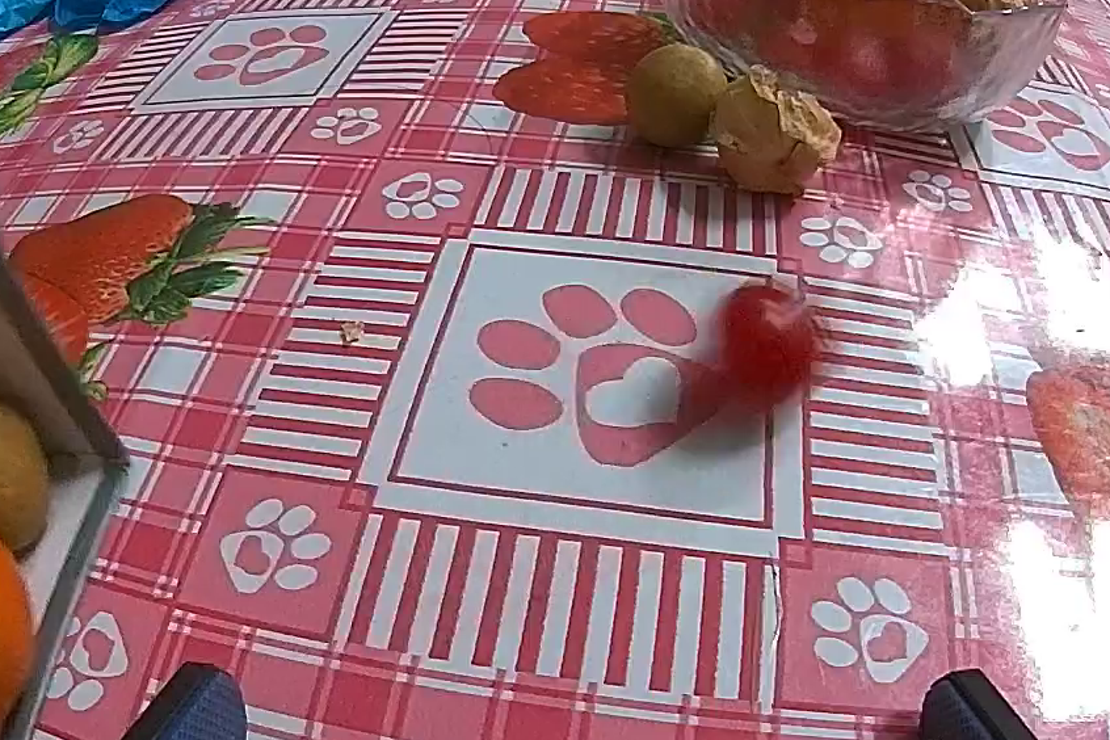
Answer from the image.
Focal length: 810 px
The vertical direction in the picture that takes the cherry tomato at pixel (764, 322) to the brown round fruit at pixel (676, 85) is up.
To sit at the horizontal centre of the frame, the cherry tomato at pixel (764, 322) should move left.
